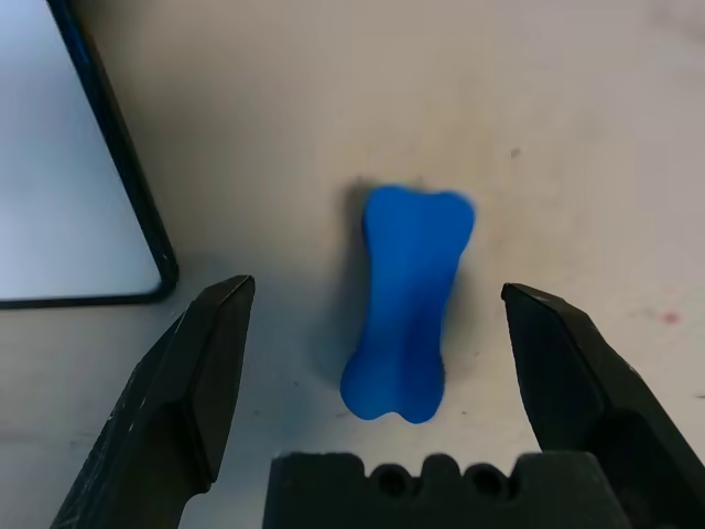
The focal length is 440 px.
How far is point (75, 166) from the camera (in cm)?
12.8
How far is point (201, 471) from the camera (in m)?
0.082
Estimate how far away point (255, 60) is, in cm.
14.3
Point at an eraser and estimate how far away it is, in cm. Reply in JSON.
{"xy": [407, 304], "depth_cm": 12.8}
